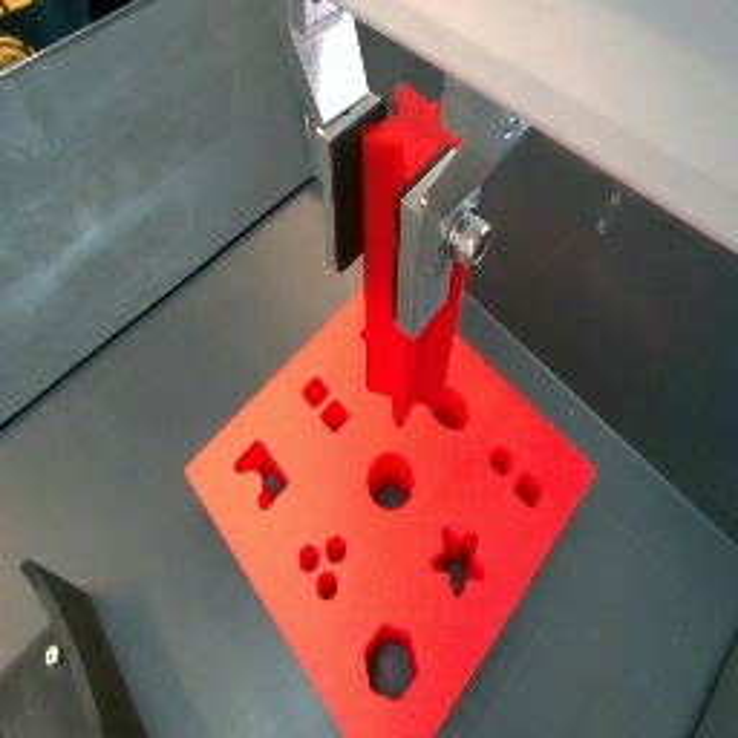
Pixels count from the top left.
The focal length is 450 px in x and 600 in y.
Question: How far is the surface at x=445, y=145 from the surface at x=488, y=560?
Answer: 10.0 inches

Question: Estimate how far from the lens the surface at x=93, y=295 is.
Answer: 18.5 inches

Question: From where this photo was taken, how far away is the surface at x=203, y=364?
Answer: 18.2 inches

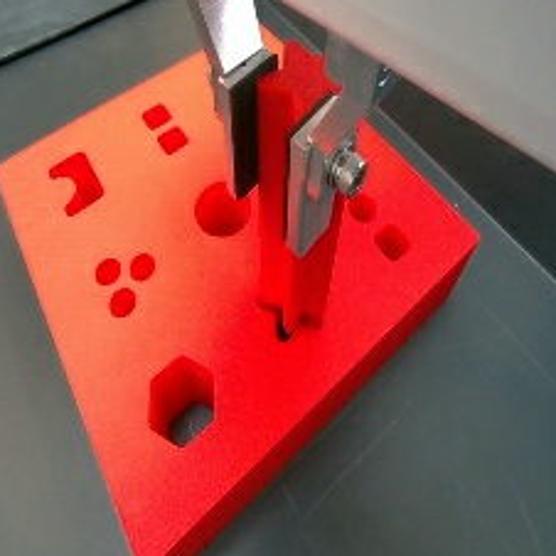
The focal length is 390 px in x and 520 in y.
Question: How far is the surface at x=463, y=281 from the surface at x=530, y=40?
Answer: 9.7 inches

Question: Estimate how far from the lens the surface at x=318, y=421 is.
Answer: 8.5 inches

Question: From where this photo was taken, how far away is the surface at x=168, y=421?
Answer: 8.8 inches

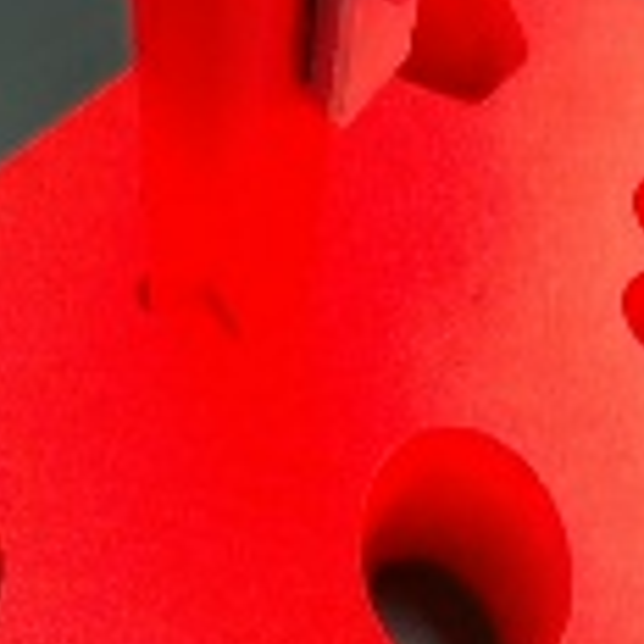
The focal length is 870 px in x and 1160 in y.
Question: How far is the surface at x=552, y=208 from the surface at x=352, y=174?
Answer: 1.6 inches

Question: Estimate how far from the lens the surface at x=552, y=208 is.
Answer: 7.3 inches

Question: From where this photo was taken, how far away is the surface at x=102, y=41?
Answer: 10.4 inches

